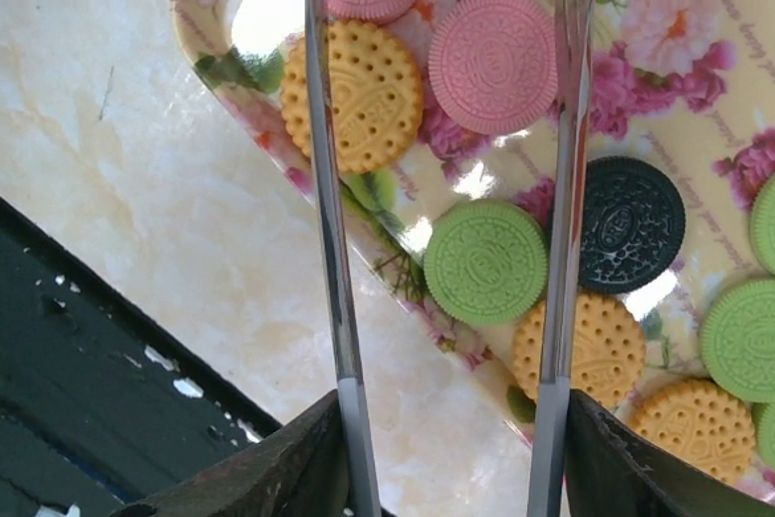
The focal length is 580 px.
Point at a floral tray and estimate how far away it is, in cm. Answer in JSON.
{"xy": [741, 85], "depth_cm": 19.3}
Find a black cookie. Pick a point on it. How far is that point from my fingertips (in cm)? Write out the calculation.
Where the fingertips would meet: pixel (459, 401), depth ≈ 14.9 cm
Black cookie: pixel (632, 237), depth ≈ 19.5 cm
Forward = object depth - fingertip depth = 19.5 - 14.9 = 4.6 cm
Right of the fingertips ≈ 5.8 cm
Down from the fingertips ≈ -4.9 cm
Distance = √(forward² + right² + down²) = √(4.6² + 5.8² + (-4.9)²) = 8.9 cm
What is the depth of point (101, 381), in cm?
23.2
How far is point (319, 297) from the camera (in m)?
0.223
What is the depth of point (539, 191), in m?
0.204
